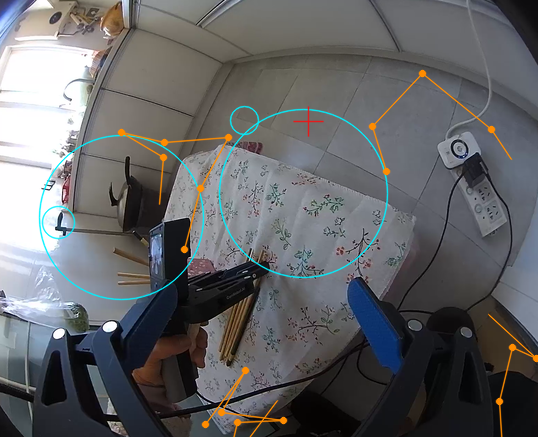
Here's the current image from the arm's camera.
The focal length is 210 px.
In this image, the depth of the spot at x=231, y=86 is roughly 108 centimetres.
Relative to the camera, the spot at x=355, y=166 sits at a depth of 50 centimetres.
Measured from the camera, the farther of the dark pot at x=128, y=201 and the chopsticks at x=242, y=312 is the dark pot.
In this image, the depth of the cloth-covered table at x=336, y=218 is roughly 24 centimetres.
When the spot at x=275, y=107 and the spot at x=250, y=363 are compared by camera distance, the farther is the spot at x=275, y=107.
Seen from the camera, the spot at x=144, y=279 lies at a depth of 38 centimetres.
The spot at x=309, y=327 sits 24 centimetres from the camera.
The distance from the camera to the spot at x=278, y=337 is 27 centimetres.
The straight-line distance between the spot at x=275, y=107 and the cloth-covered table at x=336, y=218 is 69 centimetres.
